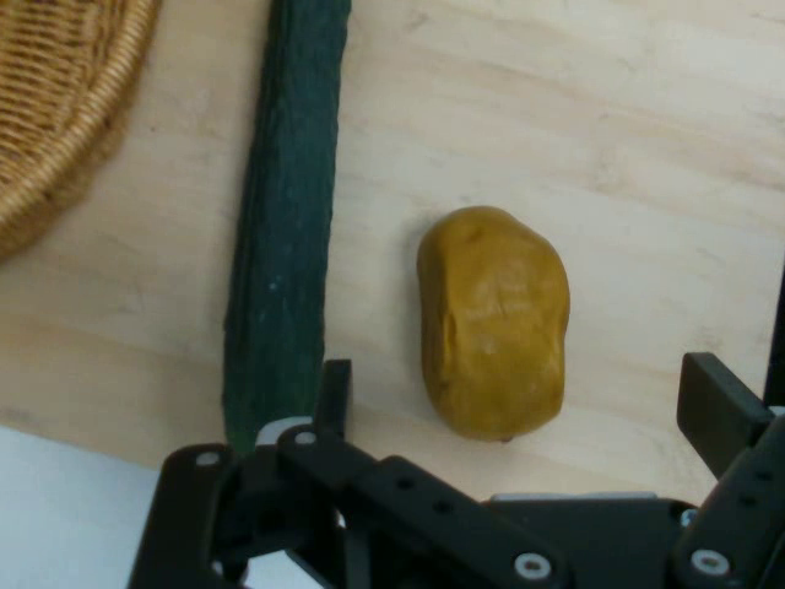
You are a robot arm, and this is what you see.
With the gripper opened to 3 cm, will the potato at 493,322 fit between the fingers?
nope
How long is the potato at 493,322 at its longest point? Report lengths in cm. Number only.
9
